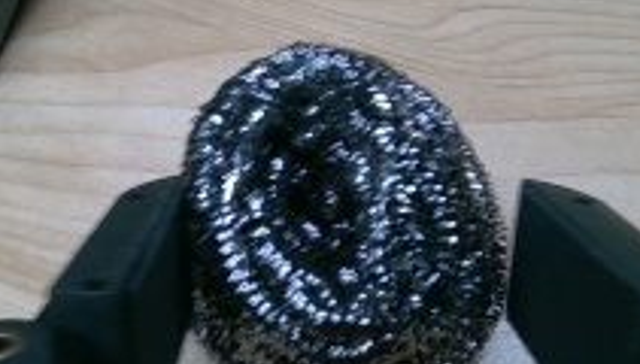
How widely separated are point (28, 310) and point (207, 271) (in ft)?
0.236

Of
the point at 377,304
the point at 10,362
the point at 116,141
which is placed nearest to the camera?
the point at 10,362

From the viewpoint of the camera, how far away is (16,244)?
149 mm

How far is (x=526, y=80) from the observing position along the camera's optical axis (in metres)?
0.164

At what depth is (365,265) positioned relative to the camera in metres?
0.083

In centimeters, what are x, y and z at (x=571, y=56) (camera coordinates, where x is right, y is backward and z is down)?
(6.3, -16.7, -3.1)

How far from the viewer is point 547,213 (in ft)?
0.293

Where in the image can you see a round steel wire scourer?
(341, 259)

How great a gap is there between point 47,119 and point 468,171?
12.1cm

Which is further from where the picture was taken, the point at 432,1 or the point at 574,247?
the point at 432,1

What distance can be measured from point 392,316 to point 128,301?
0.031m

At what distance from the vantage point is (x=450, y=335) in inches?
3.25

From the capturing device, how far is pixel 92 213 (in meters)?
0.152

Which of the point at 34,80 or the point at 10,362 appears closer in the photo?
the point at 10,362

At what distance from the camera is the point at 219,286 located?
0.283 feet

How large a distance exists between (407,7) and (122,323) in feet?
0.450

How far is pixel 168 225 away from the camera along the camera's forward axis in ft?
0.274

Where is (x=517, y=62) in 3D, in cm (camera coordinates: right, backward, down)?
(4.9, -16.7, -3.0)
